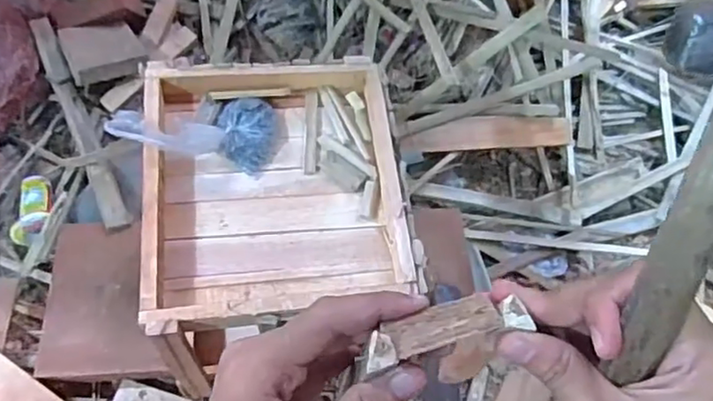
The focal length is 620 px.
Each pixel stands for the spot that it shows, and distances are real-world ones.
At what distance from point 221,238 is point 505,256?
447mm

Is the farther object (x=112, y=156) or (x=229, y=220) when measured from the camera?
(x=112, y=156)

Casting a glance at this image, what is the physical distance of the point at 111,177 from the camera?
0.83 metres

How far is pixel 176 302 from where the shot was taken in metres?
0.54

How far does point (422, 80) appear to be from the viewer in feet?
3.39

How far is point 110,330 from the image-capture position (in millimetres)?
790

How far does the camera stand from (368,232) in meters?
0.57

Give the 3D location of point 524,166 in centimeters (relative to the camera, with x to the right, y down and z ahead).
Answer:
(26.8, -5.4, 98.1)

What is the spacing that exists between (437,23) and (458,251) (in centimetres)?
38.0

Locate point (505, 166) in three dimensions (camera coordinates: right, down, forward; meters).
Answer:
(0.236, -0.054, 0.979)

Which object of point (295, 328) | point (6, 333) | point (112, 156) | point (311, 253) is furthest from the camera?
point (112, 156)

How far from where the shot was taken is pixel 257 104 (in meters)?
0.62

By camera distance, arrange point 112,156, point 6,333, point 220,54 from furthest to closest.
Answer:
point 220,54 → point 112,156 → point 6,333

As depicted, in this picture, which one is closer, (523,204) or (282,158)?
(282,158)

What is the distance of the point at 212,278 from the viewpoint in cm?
55.0

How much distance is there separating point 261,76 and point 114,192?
32.3cm

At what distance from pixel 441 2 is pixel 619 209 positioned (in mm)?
411

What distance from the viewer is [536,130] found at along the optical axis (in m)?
0.93

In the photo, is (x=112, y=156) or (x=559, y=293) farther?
(x=112, y=156)

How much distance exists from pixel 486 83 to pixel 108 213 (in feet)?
2.00

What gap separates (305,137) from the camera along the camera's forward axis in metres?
0.62

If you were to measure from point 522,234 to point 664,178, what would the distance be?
23.7cm

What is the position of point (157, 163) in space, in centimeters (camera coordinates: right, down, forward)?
(-18.2, -3.4, 56.5)
